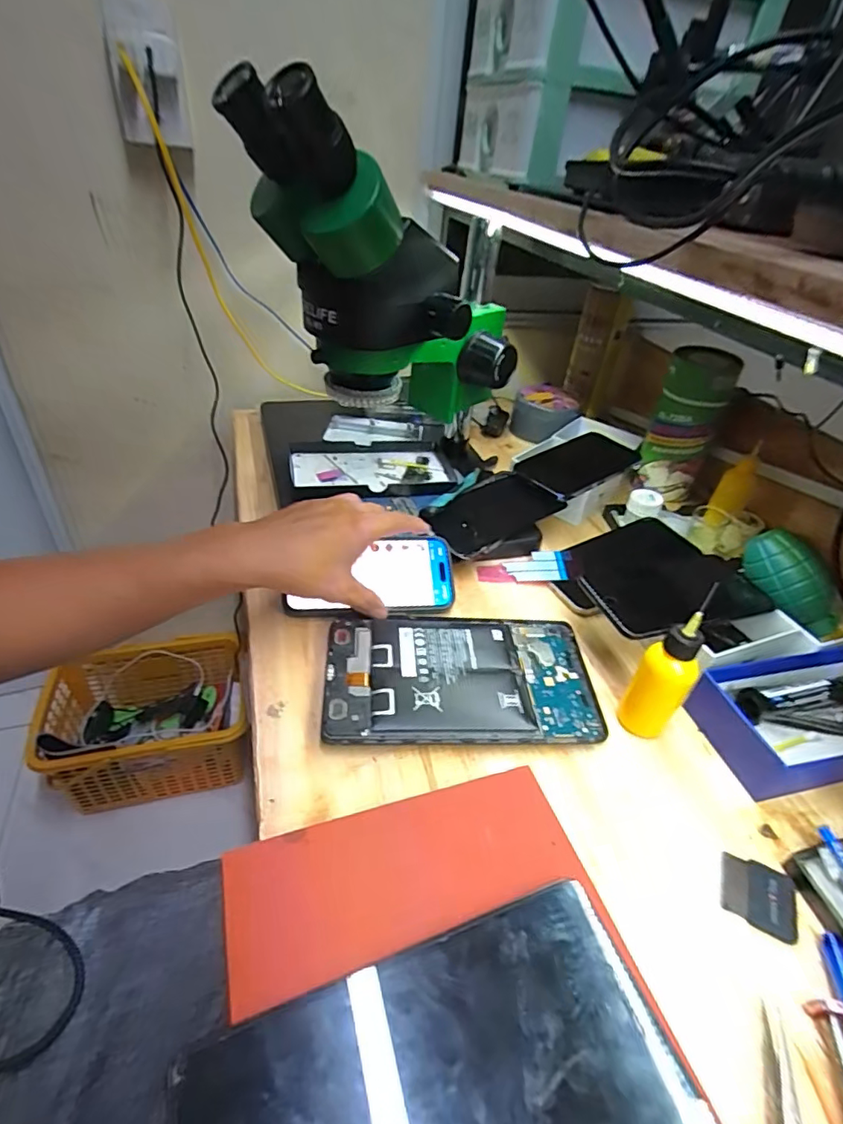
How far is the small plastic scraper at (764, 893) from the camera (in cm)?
31.6
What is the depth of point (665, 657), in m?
0.356
